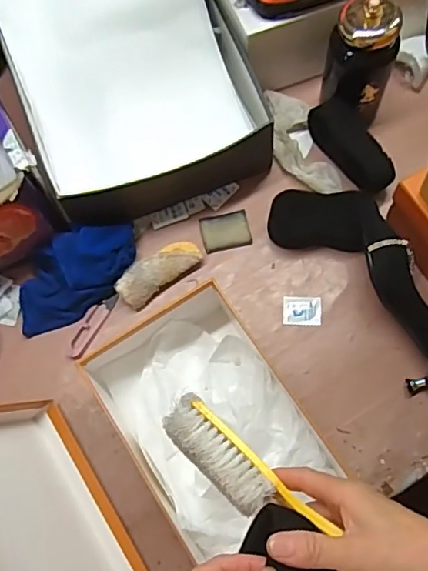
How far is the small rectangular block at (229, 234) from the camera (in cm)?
68.3
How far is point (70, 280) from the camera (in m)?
0.616
